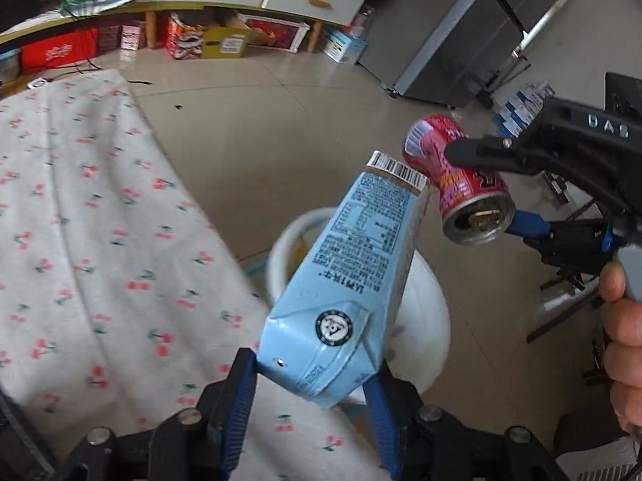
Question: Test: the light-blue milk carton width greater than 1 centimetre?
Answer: yes

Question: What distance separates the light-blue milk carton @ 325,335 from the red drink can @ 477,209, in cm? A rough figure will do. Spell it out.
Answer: eleven centimetres

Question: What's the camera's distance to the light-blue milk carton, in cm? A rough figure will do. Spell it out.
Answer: nine centimetres

